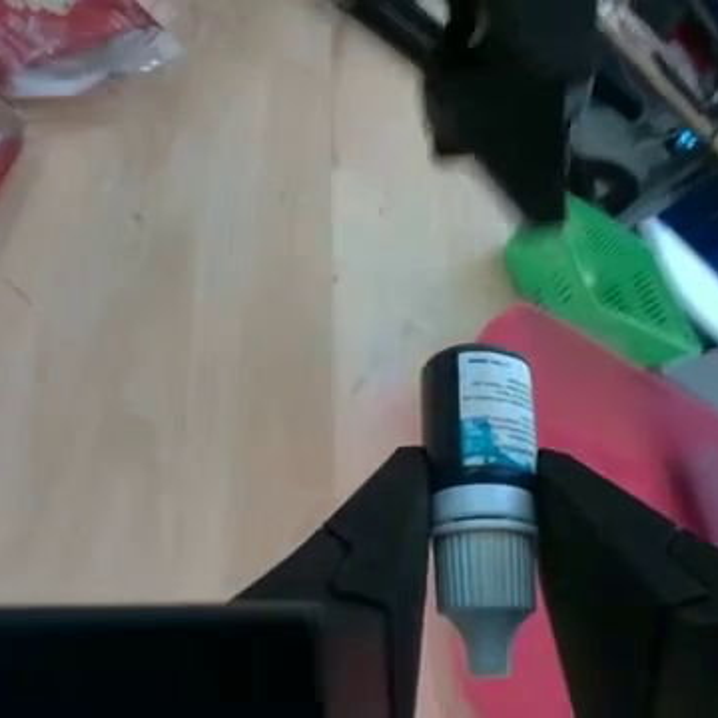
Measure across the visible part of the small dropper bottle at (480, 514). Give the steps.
Actual span: about 4.9 cm
Endpoints: (480, 346), (480, 677)
Span in pixels = 677 - 346 = 331 px
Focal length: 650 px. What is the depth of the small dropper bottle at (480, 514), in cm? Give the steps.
Distance = focal length * actual span / span in pixels = 650 * 4.9 / 331 = 9.6 cm
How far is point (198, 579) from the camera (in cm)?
21.3
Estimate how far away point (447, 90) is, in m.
0.211
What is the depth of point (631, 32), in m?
2.268
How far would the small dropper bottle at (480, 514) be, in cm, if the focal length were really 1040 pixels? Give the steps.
Distance = focal length * actual span / span in pixels = 1040 * 4.9 / 331 = 15.4 cm
